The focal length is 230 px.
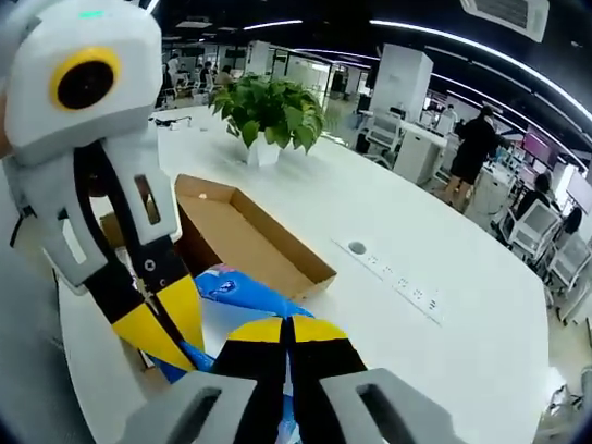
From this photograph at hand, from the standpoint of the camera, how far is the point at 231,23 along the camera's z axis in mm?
4199

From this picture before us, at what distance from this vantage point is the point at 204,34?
4525 millimetres

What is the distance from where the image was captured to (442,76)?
4162mm

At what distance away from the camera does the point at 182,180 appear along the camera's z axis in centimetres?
39.5

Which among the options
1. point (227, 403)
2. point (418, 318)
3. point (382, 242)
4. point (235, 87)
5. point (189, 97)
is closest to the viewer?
point (227, 403)

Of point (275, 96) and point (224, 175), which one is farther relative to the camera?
point (224, 175)

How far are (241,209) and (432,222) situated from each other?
596mm

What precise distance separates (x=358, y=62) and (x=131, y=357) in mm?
6816

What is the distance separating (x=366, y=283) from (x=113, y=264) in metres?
0.414

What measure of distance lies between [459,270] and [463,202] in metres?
2.285

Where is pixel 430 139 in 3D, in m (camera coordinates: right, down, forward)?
(1.711, -1.023, 2.411)

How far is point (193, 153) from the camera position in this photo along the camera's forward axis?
2.512ft

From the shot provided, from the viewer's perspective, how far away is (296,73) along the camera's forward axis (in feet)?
17.952

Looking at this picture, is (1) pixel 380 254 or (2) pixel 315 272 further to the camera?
(1) pixel 380 254

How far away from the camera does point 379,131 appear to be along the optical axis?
293.1 centimetres

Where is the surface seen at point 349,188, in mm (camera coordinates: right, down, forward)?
(177, -108, 731)

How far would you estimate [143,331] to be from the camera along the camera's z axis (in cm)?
7.6

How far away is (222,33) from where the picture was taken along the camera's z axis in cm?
469.8

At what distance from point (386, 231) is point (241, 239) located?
38.2cm

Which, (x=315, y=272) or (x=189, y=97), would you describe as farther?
(x=189, y=97)

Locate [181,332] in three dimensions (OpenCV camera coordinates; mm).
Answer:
(-55, 54, 91)

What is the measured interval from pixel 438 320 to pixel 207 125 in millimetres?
1275

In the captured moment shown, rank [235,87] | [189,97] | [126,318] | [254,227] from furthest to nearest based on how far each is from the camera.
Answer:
[189,97]
[235,87]
[254,227]
[126,318]
